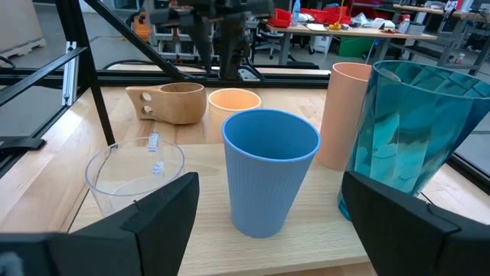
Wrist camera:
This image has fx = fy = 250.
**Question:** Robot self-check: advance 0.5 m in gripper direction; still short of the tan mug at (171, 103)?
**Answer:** No.

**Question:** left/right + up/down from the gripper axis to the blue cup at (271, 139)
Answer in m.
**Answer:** 0.014 m right, 0.032 m down.

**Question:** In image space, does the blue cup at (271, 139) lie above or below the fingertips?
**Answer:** Above.

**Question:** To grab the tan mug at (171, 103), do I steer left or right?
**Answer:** Left.

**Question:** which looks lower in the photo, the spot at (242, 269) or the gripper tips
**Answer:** The spot at (242, 269).

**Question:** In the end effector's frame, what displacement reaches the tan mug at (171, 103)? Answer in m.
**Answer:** 0.151 m left, 0.044 m down, 0.357 m forward.

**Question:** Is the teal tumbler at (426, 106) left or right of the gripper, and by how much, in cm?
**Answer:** 11.6 cm right.

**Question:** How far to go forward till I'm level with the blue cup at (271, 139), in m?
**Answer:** 0.138 m.

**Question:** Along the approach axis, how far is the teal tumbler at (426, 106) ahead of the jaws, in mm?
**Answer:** 75 mm.

